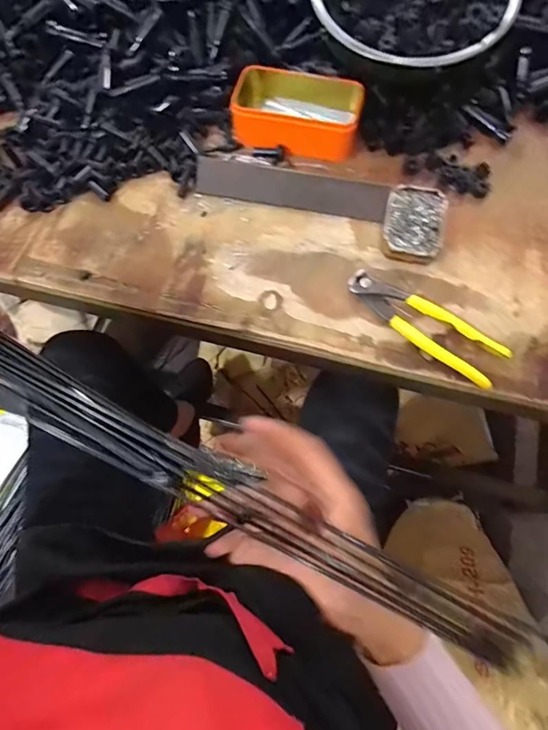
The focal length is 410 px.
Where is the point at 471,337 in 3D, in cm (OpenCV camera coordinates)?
(19.3, -2.7, 40.0)

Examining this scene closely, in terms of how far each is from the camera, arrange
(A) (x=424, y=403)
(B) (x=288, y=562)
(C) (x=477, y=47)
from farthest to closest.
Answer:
(A) (x=424, y=403) > (C) (x=477, y=47) > (B) (x=288, y=562)

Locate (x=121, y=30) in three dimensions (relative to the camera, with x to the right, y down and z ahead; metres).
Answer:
(-0.193, -0.424, 0.518)

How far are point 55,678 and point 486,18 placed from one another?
2.219ft

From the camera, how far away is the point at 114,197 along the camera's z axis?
0.48 m

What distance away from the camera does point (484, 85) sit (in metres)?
0.49

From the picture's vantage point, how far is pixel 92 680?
0.784ft

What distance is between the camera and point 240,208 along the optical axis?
1.550 feet

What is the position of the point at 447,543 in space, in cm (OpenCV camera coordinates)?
(35.8, 36.9, 84.5)

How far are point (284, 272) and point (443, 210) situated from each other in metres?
0.18

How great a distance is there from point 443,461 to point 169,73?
1023 mm

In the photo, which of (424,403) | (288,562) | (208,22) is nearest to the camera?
(288,562)

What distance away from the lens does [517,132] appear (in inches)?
19.52

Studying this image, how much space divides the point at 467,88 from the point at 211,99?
309 mm

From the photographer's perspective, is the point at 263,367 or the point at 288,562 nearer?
the point at 288,562

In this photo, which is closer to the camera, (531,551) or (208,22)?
(208,22)

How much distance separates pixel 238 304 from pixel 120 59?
35.6cm

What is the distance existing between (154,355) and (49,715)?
993mm

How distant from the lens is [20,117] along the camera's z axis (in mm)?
499

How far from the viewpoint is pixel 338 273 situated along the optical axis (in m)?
0.44

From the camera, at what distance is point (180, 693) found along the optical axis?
0.757ft

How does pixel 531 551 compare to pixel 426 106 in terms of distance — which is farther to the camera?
pixel 531 551

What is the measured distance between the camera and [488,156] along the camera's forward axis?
0.49 metres
